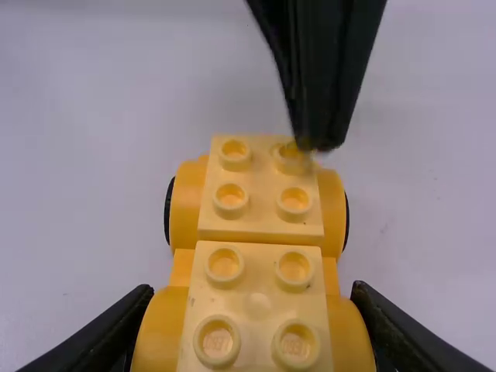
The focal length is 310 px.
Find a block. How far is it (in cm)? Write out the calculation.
Pixel: (256, 317)
Edges: (187, 306), (325, 306)
Apparent size = 325 − 187 = 138 px
Actual size ≈ 3.1 cm
Distance = focal length × actual size / apparent size = 310 × 3.1 / 138 = 7.0 cm
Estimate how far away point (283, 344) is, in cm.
6.2
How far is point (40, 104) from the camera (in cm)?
16.8
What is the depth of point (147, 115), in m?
0.17
